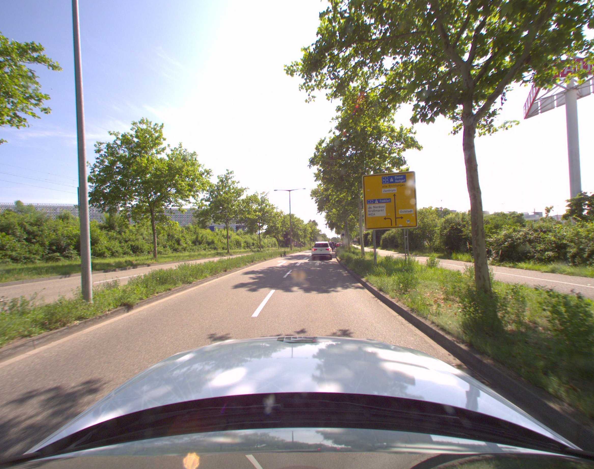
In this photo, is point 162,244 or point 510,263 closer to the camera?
point 510,263

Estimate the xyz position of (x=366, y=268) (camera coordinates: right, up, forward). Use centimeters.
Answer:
(314, -153, 1115)

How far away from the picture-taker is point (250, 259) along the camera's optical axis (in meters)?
17.2

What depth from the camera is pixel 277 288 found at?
8528 mm

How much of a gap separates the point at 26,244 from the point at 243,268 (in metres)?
26.6

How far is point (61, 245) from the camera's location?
1013 inches

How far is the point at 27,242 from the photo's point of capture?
25553mm

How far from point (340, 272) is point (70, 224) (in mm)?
37995

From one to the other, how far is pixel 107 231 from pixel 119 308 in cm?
4000

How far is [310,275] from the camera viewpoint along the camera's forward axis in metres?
11.6

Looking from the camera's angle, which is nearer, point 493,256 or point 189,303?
point 189,303

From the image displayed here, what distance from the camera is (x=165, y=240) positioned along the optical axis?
43.7 metres

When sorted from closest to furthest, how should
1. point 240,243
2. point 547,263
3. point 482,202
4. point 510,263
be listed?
point 482,202, point 547,263, point 510,263, point 240,243

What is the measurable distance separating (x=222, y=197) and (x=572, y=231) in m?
32.1

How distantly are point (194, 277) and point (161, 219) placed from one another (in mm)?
17740

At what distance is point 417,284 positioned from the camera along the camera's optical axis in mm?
7182

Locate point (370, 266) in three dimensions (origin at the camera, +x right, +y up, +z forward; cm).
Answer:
(328, -145, 1109)

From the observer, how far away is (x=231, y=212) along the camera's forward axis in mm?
34809

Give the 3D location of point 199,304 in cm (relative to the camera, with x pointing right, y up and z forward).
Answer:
(-252, -178, 631)

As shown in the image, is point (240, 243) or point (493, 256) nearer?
point (493, 256)

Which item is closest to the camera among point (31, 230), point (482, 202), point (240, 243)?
point (482, 202)

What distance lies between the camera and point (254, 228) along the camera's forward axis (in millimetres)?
50962

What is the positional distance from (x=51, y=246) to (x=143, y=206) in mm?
10978
